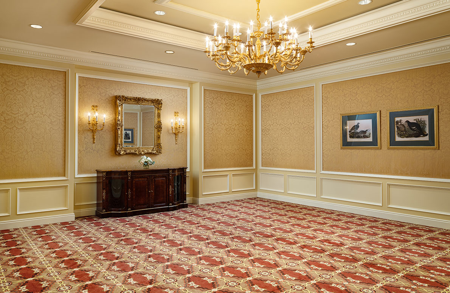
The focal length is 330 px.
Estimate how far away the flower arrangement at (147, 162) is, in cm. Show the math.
Edges: (142, 156), (152, 165)
Actual span ≈ 30.0 cm
Span in pixels = √((152 - 142)² + (165 - 156)²) = 13 px
Depth = focal length × actual span / span in pixels = 330 × 30.0 / 13 = 761.5 cm
